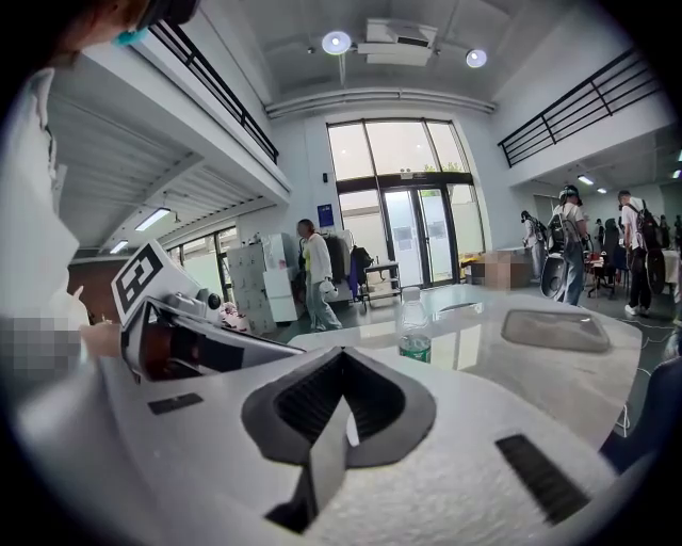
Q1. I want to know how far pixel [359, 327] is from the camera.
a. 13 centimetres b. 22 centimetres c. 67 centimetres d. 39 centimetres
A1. c

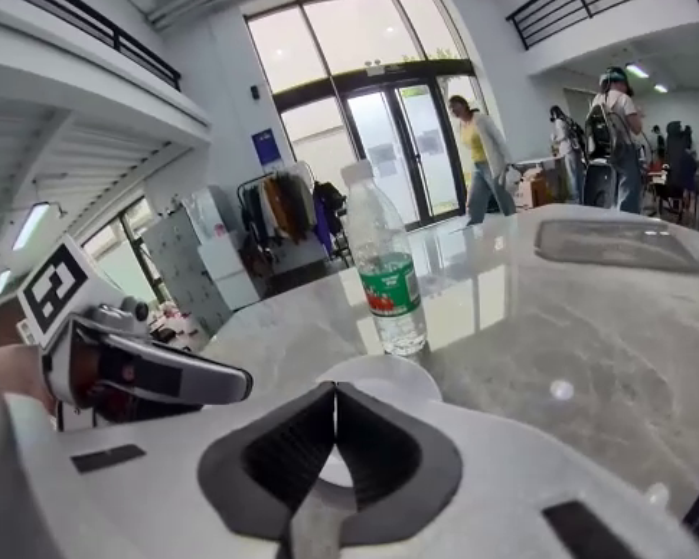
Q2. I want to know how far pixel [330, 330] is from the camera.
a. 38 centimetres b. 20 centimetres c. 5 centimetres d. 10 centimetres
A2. a

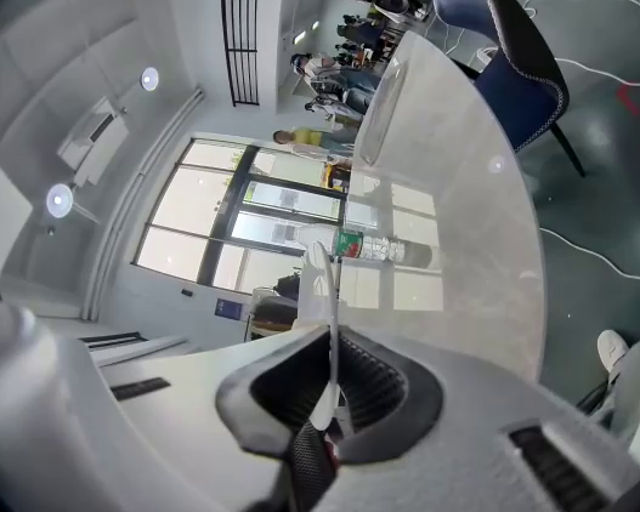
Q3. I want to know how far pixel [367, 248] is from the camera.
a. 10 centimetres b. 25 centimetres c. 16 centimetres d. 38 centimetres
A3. d

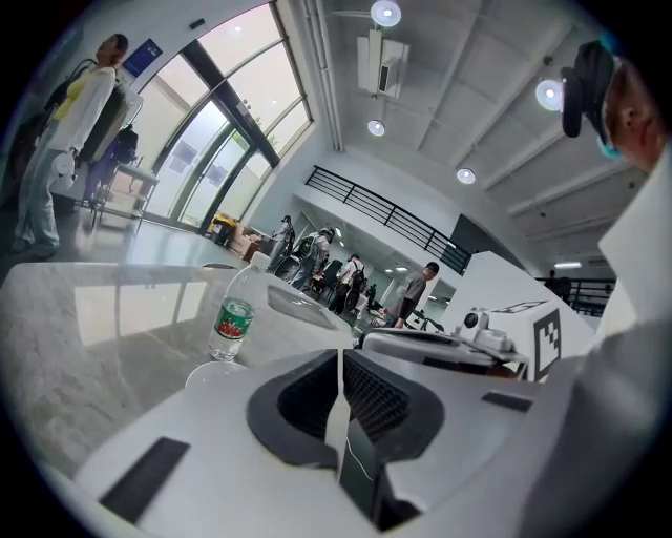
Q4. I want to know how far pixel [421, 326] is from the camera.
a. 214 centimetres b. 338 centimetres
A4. b

